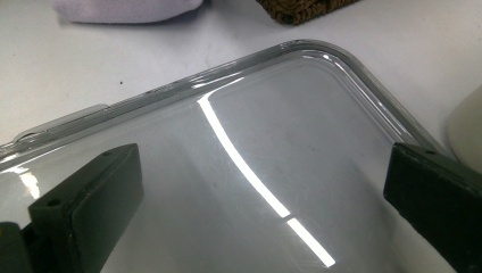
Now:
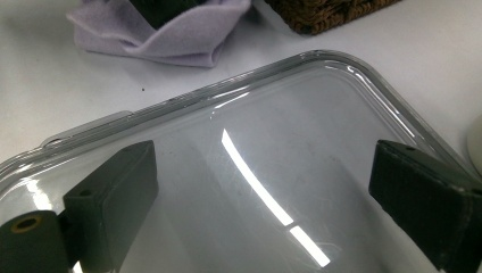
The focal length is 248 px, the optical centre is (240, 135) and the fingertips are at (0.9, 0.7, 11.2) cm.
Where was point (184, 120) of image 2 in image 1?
[162, 112]
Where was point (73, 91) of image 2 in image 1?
[50, 85]
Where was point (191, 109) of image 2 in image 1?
[170, 101]
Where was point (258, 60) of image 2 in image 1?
[238, 51]
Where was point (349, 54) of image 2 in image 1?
[332, 43]
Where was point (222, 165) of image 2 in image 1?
[207, 159]
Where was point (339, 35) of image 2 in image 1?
[321, 25]
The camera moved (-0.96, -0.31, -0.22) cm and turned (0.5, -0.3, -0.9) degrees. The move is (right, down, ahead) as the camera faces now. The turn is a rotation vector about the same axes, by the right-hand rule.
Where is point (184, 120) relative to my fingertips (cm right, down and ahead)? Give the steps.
Match in image 1: (162, 112)
Lens distortion: small
With the camera's turn undone = (162, 112) rotated by (-0.5, 0.3, 0.9) degrees = (164, 113)
Shift in x = 164 − 184 = -20 px
Pixels from centre = 164 − 240 = -76 px
Depth = (focal length × move right − pixels from centre × move ahead) / shift = (248 × (-0.96) − (-76) × (-0.22)) / (-20) = (-238.08 − 16.72) / (-20) = -254.8 / (-20) = 12.7 cm
Right of the camera = (x − centre x) × depth / focal length = (184 − 240) × 12.7 / 248 = -2.9 cm
Down from the camera = (y − centre y) × depth / focal length = (120 − 135) × 12.7 / 248 = -0.8 cm
Offset = (right, down, depth) − fingertips = (-2.9, -0.8, 12.7) − (0.9, 0.7, 11.2) = (-3.8, -1.5, 1.5) cm
Between the fingers? no
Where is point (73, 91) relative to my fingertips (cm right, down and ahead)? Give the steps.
Match in image 1: (50, 85)
Lens distortion: small
With the camera's turn undone = (50, 85) rotated by (-0.5, 0.3, 0.9) degrees = (53, 84)
Shift in x = 53 − 73 = -20 px
Pixels from centre = 53 − 240 = -187 px
Depth = (focal length × move right − pixels from centre × move ahead) / shift = (248 × (-0.96) − (-187) × (-0.22)) / (-20) = (-238.08 − 41.14) / (-20) = -279.22 / (-20) = 14.0 cm
Right of the camera = (x − centre x) × depth / focal length = (73 − 240) × 14.0 / 248 = -9.4 cm
Down from the camera = (y − centre y) × depth / focal length = (91 − 135) × 14.0 / 248 = -2.5 cm
Offset = (right, down, depth) − fingertips = (-9.4, -2.5, 14.0) − (0.9, 0.7, 11.2) = (-10.3, -3.2, 2.8) cm
Between the fingers? no
